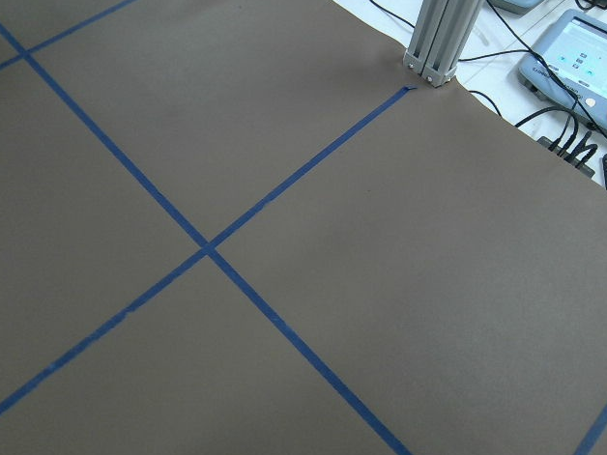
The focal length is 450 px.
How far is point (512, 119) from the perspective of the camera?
727 millimetres

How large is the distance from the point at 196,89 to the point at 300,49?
159mm

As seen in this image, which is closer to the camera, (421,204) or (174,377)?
(174,377)

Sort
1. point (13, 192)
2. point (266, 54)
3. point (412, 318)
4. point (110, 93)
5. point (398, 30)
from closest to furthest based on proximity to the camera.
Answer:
1. point (412, 318)
2. point (13, 192)
3. point (110, 93)
4. point (266, 54)
5. point (398, 30)

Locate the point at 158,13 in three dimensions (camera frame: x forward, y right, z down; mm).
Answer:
(659, -213, -317)

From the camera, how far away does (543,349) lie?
17.76 inches

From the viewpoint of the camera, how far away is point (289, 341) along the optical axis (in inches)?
17.49

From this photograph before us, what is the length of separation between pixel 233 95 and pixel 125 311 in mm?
308

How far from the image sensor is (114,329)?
1.450 feet

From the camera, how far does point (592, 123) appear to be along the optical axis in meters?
0.685

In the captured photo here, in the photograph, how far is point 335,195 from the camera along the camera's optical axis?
524mm

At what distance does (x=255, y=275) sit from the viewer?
47.5cm

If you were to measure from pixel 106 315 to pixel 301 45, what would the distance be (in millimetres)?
441

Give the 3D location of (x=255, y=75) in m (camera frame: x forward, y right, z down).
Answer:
(0.608, -0.065, -0.206)

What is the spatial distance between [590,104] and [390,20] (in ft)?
1.218

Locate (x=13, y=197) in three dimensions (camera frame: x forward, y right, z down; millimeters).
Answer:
(506, -330, -34)

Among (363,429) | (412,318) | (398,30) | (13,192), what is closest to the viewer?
(363,429)

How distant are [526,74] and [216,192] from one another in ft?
1.843

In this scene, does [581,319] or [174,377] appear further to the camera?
[581,319]

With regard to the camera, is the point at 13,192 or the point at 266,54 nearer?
the point at 13,192

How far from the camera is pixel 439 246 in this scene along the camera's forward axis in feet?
1.637

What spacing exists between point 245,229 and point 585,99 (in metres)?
0.595

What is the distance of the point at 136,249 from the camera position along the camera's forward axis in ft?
1.583
